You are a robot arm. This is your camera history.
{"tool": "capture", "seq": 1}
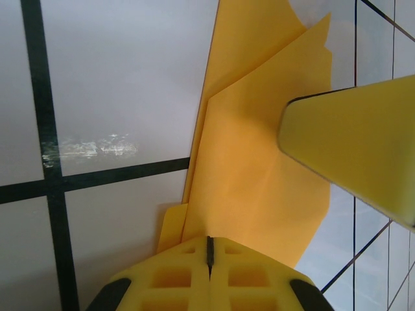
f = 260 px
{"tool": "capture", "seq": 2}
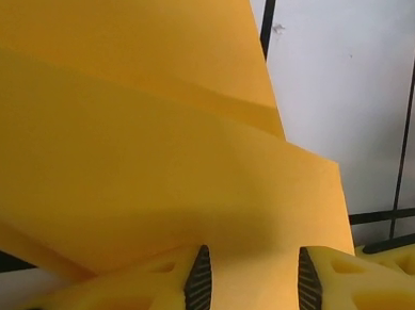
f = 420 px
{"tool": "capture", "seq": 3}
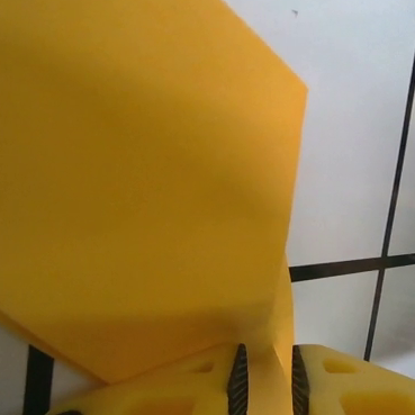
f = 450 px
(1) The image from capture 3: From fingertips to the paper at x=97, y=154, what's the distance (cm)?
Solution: 5.6 centimeters.
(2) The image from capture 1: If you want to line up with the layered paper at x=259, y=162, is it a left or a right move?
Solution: Right.
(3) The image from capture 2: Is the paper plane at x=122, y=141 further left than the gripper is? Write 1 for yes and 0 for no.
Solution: 1
